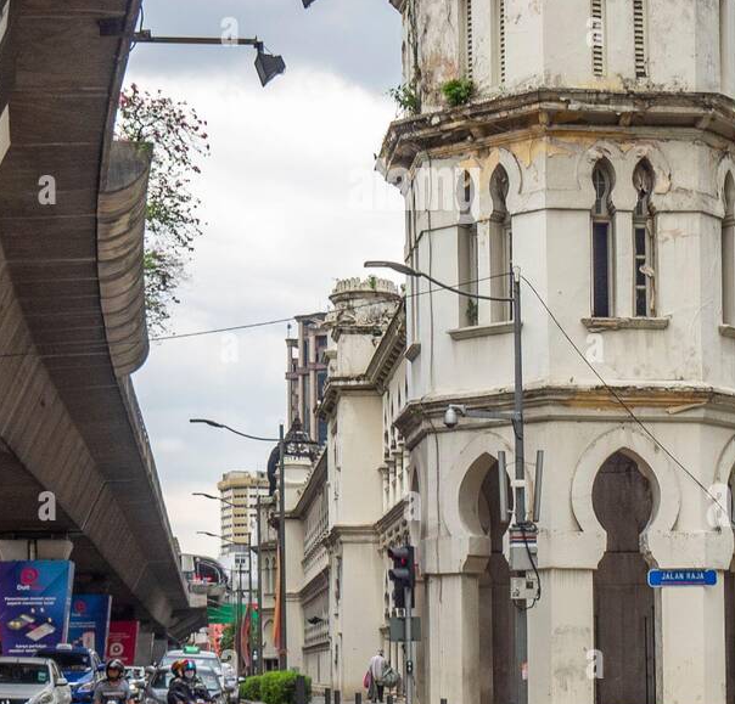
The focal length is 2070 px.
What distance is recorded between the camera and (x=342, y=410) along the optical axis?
233 ft

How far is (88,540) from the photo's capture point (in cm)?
7184

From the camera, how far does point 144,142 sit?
29.3m

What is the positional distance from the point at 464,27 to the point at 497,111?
226 cm

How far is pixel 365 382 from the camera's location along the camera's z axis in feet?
232

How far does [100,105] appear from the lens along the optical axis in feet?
76.4

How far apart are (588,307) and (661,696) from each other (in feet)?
21.9

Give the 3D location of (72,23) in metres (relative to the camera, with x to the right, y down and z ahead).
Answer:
(-2.95, -3.28, 20.59)

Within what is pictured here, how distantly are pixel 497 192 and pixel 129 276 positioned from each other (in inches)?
261

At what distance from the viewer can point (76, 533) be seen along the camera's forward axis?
67.7 meters

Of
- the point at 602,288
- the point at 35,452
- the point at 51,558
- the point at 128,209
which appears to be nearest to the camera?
the point at 128,209

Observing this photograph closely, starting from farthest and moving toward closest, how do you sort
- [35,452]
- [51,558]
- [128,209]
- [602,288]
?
[51,558]
[35,452]
[602,288]
[128,209]

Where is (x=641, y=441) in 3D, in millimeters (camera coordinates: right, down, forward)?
(4696, 1538, 35402)

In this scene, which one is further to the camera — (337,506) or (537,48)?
(337,506)

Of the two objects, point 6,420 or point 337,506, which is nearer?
point 6,420

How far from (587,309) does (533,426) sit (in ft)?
7.26

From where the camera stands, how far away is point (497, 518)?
40.9 metres

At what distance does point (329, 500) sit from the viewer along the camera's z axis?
3026 inches

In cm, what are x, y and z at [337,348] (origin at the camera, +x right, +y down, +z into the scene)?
(-106, -14, 7369)

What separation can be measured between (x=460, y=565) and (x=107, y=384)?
10867 mm

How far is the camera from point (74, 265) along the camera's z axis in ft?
107

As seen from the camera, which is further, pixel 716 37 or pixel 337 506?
pixel 337 506

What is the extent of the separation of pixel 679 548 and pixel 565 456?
251 cm
